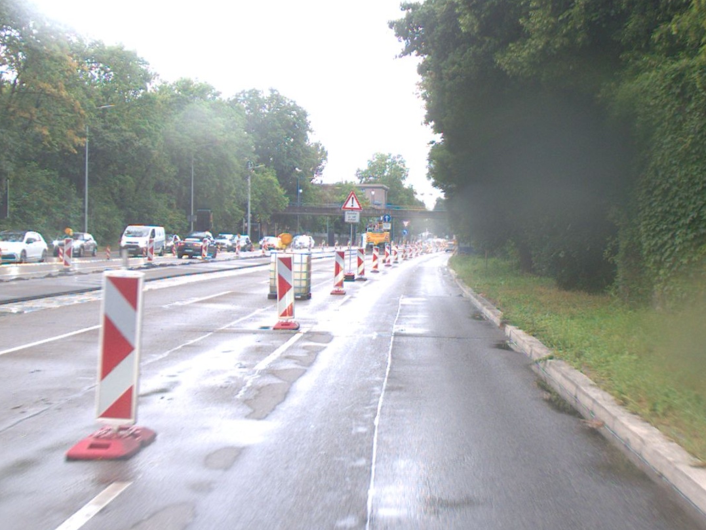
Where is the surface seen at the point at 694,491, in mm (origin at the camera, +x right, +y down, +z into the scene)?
(2155, 1364, 6575)

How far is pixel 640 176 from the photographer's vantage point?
1922 cm

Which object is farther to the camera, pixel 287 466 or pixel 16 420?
pixel 16 420

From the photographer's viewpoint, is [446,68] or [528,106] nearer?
[446,68]

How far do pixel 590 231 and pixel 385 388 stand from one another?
53.9 ft

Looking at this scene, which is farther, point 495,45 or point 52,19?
point 52,19

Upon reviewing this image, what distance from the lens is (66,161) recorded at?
7720cm

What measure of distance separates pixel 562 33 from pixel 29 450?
1646 centimetres

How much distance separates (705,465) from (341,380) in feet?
18.7

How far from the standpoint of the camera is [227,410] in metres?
9.44

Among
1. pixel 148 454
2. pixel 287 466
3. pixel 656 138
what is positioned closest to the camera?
pixel 287 466

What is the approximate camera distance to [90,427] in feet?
26.2

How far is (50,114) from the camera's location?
2697 inches

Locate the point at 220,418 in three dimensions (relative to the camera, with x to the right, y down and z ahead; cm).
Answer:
(-111, 124, 909)

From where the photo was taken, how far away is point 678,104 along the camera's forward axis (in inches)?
710

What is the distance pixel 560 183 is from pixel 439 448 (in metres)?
18.3

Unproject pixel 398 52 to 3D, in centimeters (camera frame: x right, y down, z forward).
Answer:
(129, -573, 2983)

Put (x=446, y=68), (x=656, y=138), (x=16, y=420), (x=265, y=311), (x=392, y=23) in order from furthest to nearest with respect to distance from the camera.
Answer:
1. (x=392, y=23)
2. (x=446, y=68)
3. (x=265, y=311)
4. (x=656, y=138)
5. (x=16, y=420)

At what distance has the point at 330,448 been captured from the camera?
7864 millimetres

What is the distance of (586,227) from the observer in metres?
26.3

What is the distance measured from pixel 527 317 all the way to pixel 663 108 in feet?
14.1

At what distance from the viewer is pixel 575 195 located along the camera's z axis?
26759 mm

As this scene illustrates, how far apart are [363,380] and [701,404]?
4.22 meters
